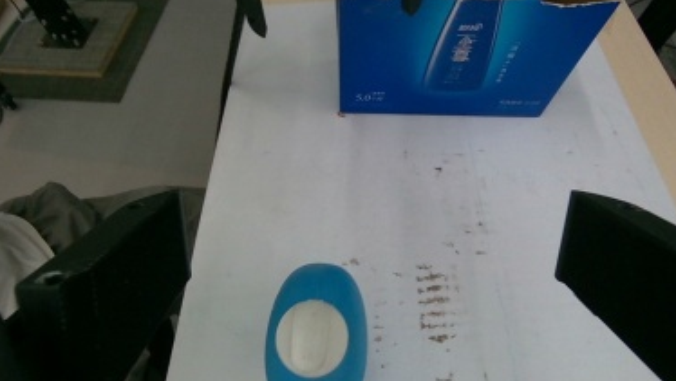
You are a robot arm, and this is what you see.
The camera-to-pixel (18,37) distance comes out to 1.47m.
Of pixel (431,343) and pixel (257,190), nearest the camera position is pixel (431,343).
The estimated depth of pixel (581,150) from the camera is 0.45m.
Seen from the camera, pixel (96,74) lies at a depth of 1.38m.
